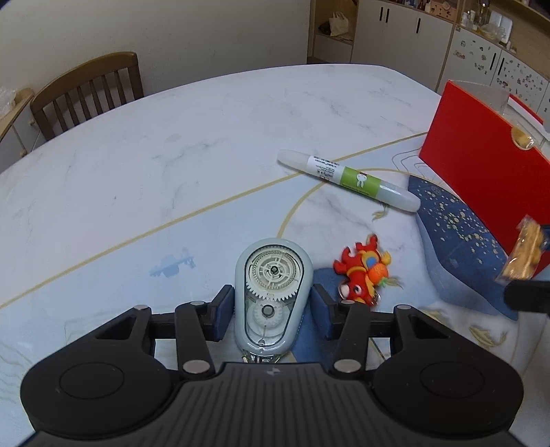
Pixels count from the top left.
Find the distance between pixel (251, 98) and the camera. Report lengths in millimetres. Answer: around 342 millimetres
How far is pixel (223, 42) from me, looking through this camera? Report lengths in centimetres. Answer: around 87.4 centimetres
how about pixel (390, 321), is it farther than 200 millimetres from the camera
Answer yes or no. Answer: no
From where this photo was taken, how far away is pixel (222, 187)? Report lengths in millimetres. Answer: around 230 millimetres
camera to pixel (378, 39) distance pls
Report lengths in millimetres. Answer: around 1701 millimetres
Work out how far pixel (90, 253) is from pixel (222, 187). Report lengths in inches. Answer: around 5.4 inches
